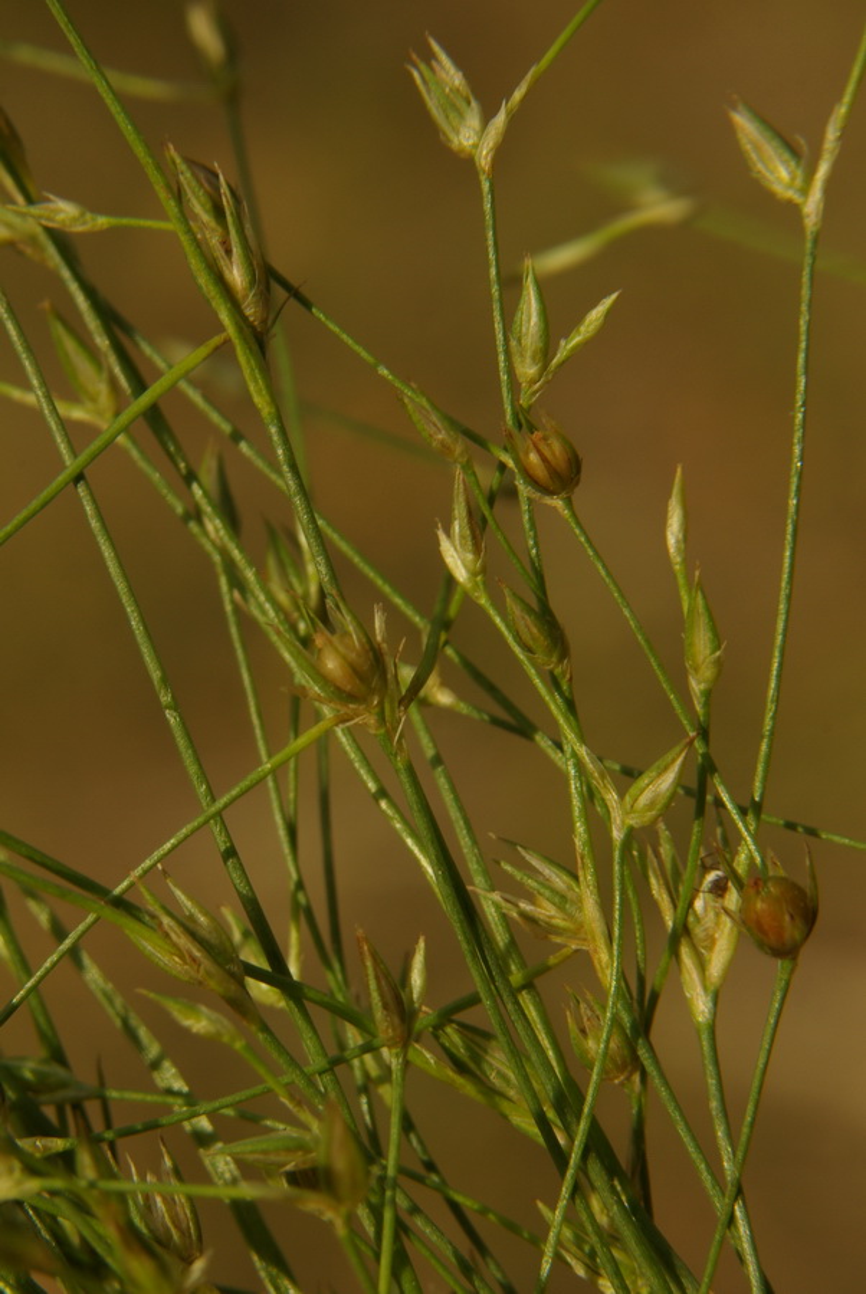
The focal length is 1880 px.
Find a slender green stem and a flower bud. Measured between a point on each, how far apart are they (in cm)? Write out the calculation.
Slender green stem: at (801, 413), depth ≈ 8.7 cm
Flower bud: at (225, 236), depth ≈ 8.3 cm
Difference across the image ≈ 2.7 cm
Depth difference = 8.7 - 8.3 = 0.4 cm
Distance = √(difference across the image² + depth difference²) = √(2.7² + 0.4²) = 2.7 cm
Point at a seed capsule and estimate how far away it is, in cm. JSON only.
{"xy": [777, 915], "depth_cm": 8.0}
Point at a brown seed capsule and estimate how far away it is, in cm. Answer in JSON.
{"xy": [547, 460], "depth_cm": 8.7}
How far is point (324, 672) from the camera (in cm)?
8.0
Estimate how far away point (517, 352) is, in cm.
8.8
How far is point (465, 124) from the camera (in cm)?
9.2
